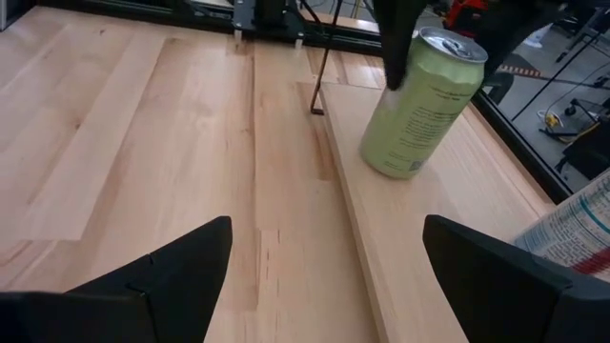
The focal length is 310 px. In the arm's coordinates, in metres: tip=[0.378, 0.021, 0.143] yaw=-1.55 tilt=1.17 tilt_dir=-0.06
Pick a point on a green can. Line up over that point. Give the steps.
Green can: at (418, 105)
Spot straight below the gripper: below the image
Error right in the image ~ 0.085 m
Error up in the image ~ 0.144 m
Image right, in the arm's axes = (cos(yaw), sin(yaw)) = (cos(-1.55), sin(-1.55)) = (0.021, -1.000)
Image up, in the arm's axes = (-sin(yaw), cos(yaw)) = (1.000, 0.021)
Move = error right * image right + error up * image up = 0.085 * (0.021, -1.000) + 0.144 * (1.000, 0.021) = (0.146, -0.082) m
Target = tip + move = (0.378, 0.021) + (0.146, -0.082) = (0.524, -0.061) m
Distance to move = sqrt(0.146**2 + (-0.082)**2) = 0.167 m
Already lined up (within 0.02 m)? 0.167 >= 0.02, so no
